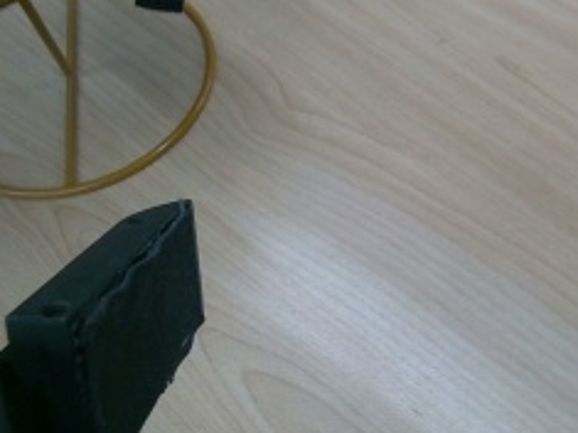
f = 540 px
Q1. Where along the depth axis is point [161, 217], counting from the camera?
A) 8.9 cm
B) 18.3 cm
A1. A

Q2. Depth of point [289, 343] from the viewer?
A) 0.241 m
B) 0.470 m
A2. A

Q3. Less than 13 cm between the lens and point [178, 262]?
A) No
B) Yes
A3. B

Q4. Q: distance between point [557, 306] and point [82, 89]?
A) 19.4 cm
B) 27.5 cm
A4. B

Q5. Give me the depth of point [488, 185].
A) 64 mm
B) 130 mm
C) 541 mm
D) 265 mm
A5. D

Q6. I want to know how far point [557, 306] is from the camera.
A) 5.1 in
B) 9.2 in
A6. B

